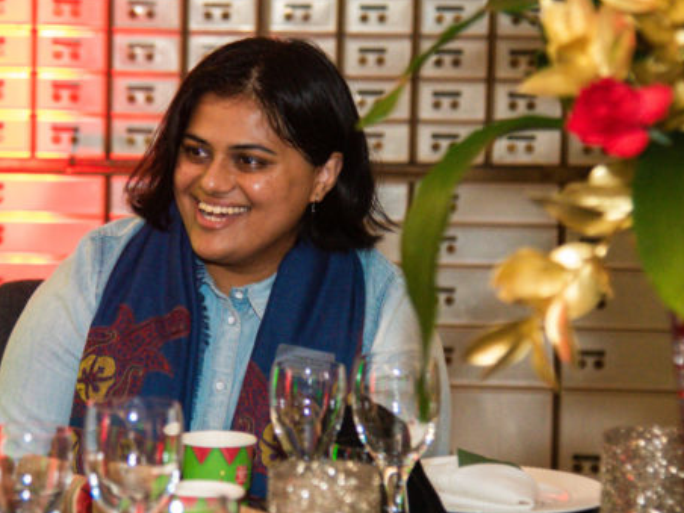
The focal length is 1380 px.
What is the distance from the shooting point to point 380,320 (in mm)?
2519

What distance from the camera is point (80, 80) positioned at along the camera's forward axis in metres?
4.20

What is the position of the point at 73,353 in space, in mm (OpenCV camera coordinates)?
(-466, 168, 2356)

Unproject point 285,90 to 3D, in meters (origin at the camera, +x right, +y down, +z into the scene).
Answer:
(-0.10, -0.29, 2.39)

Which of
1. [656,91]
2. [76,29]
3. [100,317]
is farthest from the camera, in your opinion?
[76,29]

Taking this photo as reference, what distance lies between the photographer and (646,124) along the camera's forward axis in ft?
3.66

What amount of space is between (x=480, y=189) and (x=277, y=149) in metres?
2.03

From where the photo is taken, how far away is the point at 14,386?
2296 mm

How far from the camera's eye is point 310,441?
1531mm

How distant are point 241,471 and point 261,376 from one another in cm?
72

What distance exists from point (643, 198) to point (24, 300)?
168cm

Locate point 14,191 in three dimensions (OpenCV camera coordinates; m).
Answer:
(-1.01, -0.20, 4.18)

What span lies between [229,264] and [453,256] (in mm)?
2013

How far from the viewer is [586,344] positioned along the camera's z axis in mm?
4408

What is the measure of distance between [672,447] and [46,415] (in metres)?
1.20

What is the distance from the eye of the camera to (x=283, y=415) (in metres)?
1.53

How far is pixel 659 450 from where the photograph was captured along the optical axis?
55.2 inches

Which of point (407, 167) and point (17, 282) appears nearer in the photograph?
point (17, 282)

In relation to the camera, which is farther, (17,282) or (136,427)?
(17,282)

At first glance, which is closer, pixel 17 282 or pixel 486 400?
pixel 17 282

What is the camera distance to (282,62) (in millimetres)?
2397

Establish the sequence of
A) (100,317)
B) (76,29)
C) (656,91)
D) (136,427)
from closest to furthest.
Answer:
(656,91) < (136,427) < (100,317) < (76,29)

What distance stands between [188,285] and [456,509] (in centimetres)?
88
